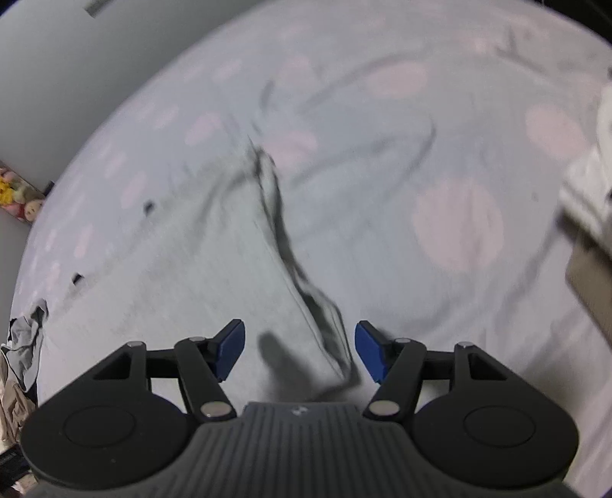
How far is the surface at (x=114, y=261) from where the picture was taken? Answer in meters.
It's 0.265 metres away.
Can you estimate how far the surface at (x=517, y=336) is from the surface at (x=114, y=261)? Answer in meters.
It's about 0.367 metres.
Camera-to-surface at (x=374, y=229) range? Answer in meters.
0.197 metres or so.
Let me know the depth of the surface at (x=472, y=266). Answer in meters.
The depth is 0.162 metres.
Compute the depth of the surface at (x=517, y=336) in camera coordinates. Answer in meters.
I'd say 0.133 metres.
Please report the distance between the lens and the surface at (x=251, y=442). Answer in meters.
Maybe 0.047 metres.
Depth check: is the surface at (x=347, y=84) in front of the surface at (x=316, y=347) from the camera's point of view?
no
